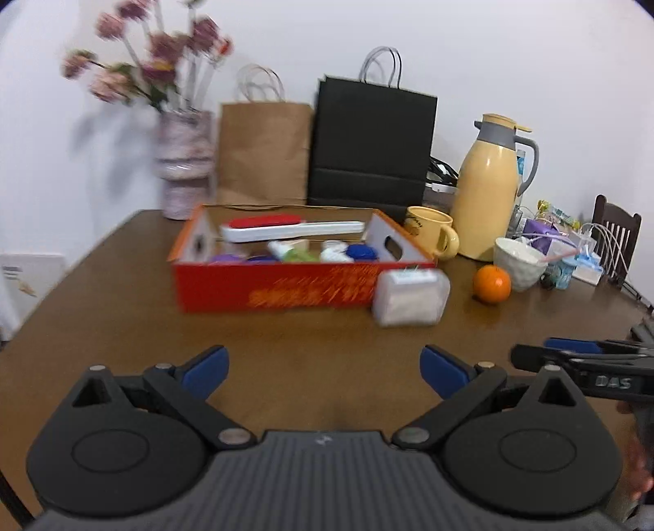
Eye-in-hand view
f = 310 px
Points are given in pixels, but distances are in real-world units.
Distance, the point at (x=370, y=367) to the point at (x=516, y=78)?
88.2 cm

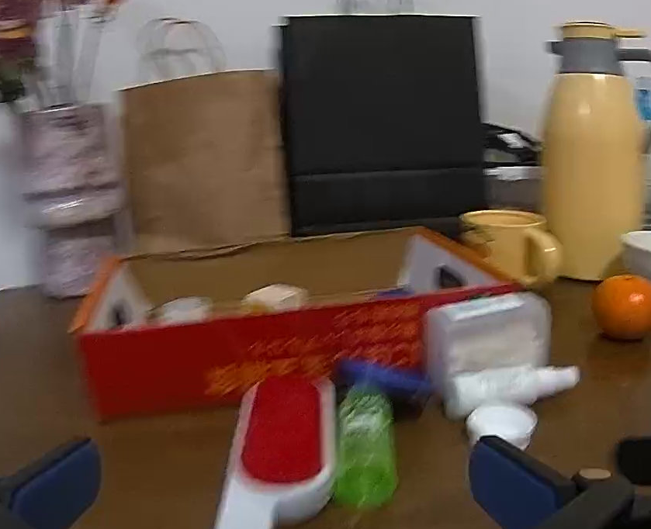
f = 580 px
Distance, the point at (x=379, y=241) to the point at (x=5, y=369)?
40.5 cm

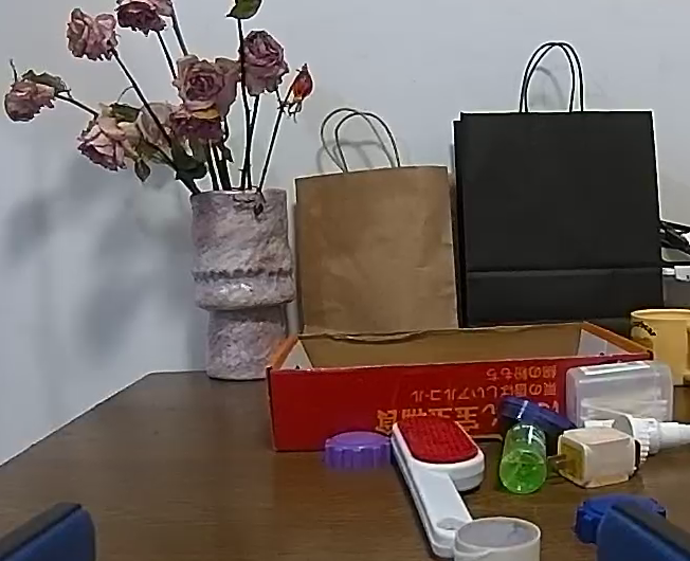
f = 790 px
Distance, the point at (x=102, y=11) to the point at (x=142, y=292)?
42.3 cm

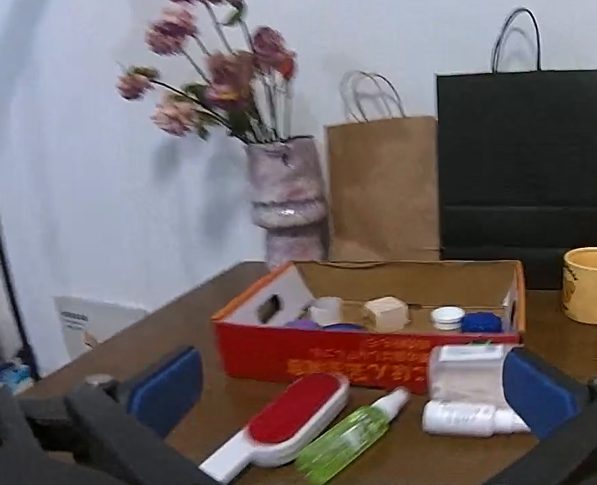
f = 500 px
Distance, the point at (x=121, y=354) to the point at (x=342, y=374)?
32.1 cm

